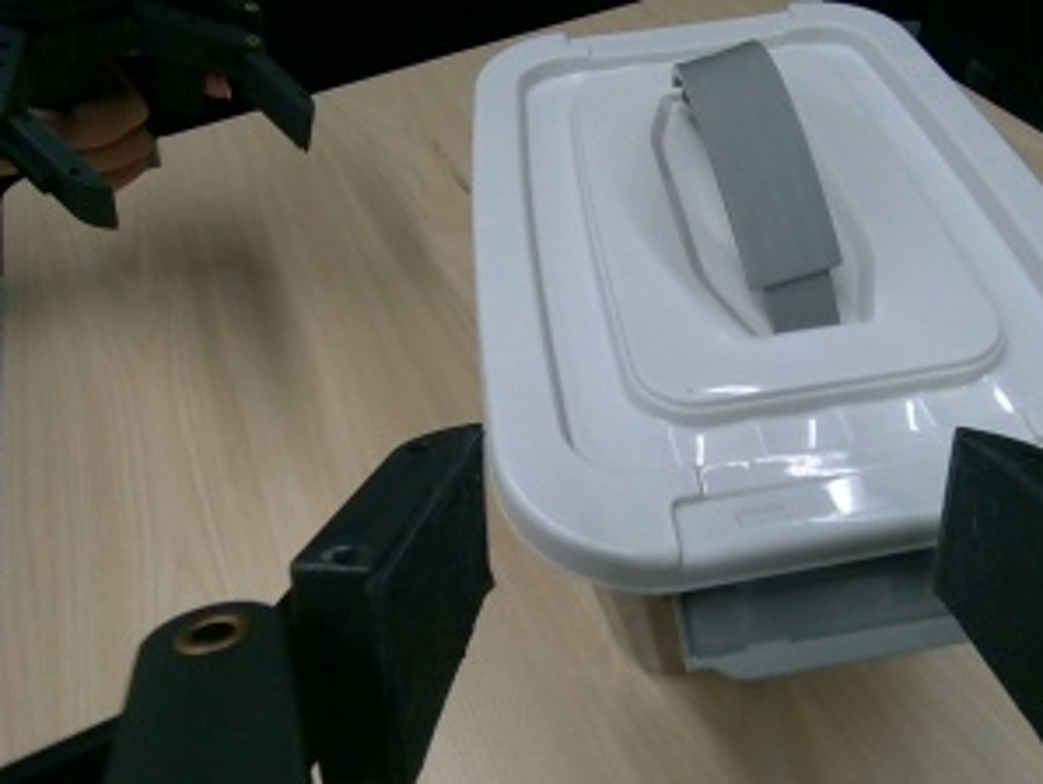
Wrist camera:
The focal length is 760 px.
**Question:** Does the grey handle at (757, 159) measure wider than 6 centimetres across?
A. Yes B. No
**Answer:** B

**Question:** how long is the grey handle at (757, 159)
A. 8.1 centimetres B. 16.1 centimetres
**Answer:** A

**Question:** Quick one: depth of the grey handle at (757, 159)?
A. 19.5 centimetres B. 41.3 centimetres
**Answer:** A

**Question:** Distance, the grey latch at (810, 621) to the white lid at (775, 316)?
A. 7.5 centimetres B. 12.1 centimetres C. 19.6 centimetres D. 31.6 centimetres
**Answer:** A

